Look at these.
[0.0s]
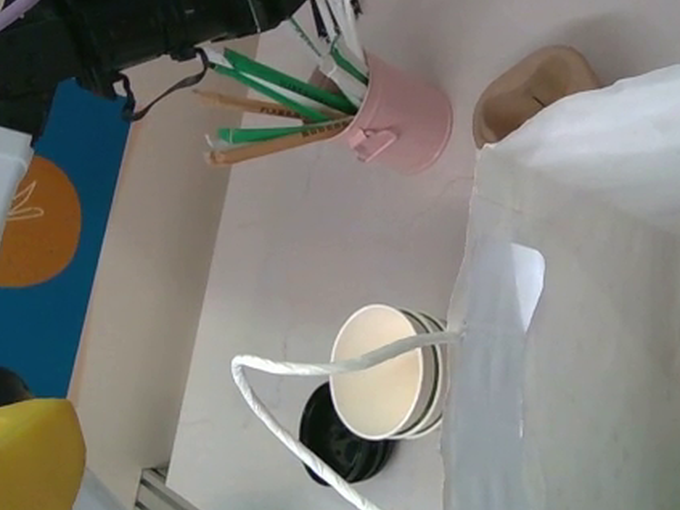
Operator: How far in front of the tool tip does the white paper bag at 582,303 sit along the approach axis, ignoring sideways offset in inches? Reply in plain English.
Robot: That'd be 6.9 inches.
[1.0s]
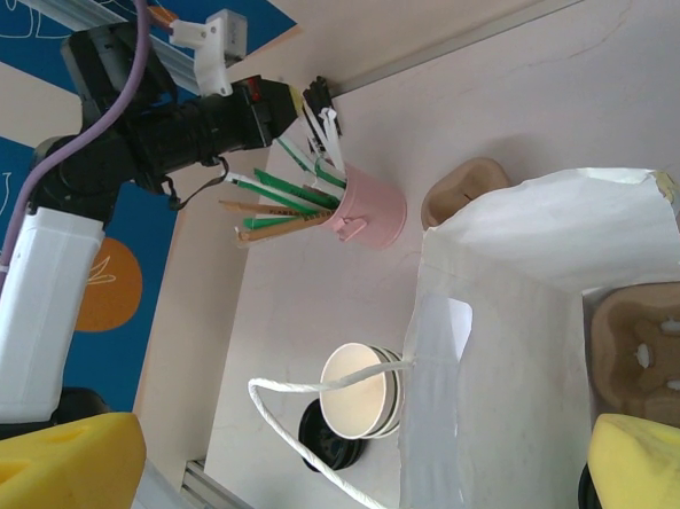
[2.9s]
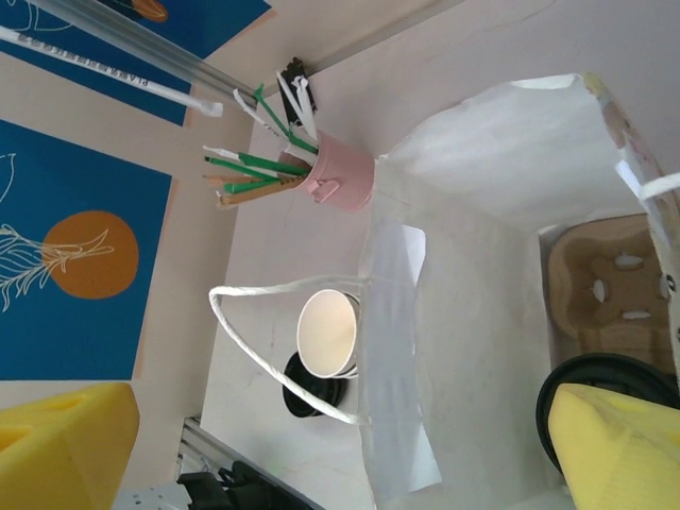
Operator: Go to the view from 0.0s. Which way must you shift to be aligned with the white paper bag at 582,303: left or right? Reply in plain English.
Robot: Right.
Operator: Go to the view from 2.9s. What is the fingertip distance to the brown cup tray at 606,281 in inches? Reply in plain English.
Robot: Something like 14.4 inches.
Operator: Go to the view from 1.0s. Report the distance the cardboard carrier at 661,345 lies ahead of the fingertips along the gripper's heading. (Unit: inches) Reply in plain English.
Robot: The cardboard carrier at 661,345 is 9.6 inches ahead.
